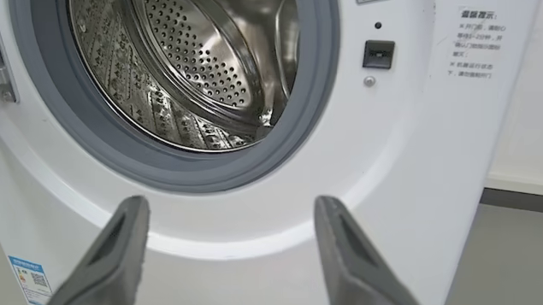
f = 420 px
Pixel (x=150, y=50) vs pixel (x=384, y=148): is the first one farther from the camera? Answer yes or no. yes
Of the two, pixel (x=29, y=108) and pixel (x=541, y=235), which one is farther back? pixel (x=541, y=235)
what depth is pixel (x=85, y=208) at 0.525 meters, roughly.
Give me the range from the camera to pixel (x=268, y=84). Around 0.817 meters.
